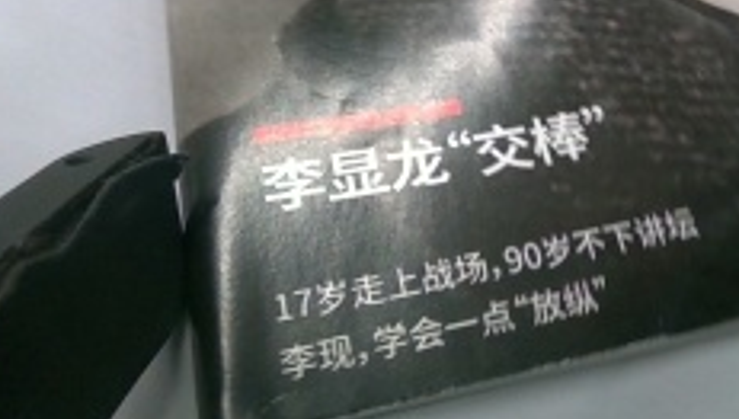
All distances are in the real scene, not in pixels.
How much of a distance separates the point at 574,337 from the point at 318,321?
0.04 meters

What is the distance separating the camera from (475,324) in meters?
0.10

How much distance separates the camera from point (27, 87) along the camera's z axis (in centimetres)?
11.8

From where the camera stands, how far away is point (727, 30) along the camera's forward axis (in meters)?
0.10

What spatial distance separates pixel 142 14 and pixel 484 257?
0.06 m

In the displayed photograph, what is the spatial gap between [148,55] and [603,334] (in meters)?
0.08

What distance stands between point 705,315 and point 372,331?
0.04 meters

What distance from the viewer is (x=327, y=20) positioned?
0.326 feet

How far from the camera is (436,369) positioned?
96 millimetres

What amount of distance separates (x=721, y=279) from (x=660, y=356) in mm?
16

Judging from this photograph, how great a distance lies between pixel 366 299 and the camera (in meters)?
0.09

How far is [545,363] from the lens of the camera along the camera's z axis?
0.313 feet

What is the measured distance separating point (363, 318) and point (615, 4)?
0.191 feet

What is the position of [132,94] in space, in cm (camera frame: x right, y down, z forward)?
(-3.3, -1.6, 10.3)

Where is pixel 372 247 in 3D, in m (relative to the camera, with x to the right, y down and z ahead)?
(0.001, 0.005, 0.089)

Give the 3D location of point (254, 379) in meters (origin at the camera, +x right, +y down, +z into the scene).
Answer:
(-0.015, 0.022, 0.097)

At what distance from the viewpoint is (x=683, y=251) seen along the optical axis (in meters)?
0.09

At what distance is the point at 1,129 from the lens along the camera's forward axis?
115mm
